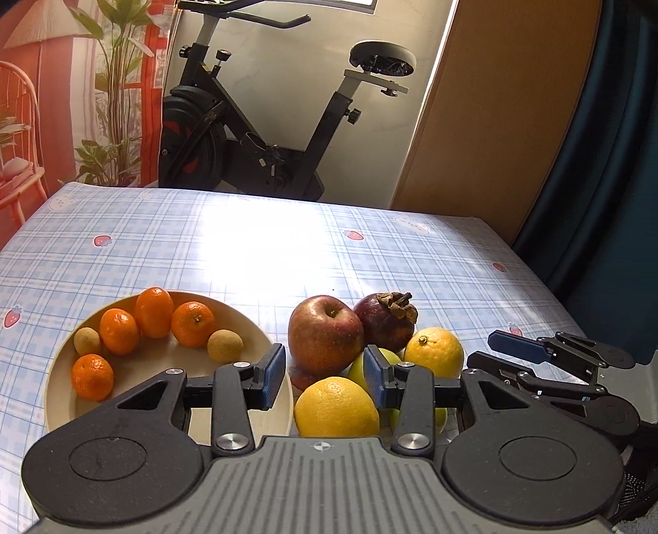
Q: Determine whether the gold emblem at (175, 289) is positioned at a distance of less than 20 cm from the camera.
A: Not in view
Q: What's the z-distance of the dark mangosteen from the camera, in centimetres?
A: 26.3
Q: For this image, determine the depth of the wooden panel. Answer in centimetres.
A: 51.6
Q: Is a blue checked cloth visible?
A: Yes
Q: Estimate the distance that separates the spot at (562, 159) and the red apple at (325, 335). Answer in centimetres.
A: 65.2
